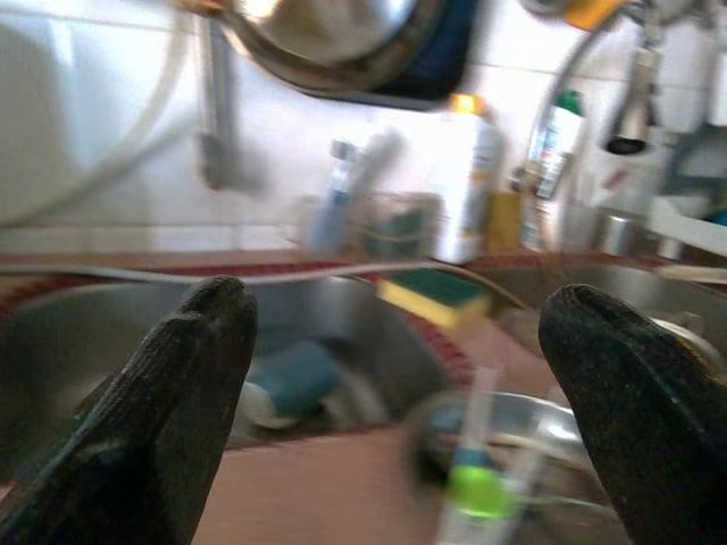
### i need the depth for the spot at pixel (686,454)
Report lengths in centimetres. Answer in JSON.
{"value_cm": 6.2}

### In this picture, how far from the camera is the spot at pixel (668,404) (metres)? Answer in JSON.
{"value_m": 0.065}

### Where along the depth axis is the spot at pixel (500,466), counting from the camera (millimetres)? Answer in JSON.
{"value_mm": 237}

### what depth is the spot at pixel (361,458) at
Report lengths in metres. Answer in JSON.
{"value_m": 0.272}

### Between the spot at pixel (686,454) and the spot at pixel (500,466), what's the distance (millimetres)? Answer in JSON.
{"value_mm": 192}

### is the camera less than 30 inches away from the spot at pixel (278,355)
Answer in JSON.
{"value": true}

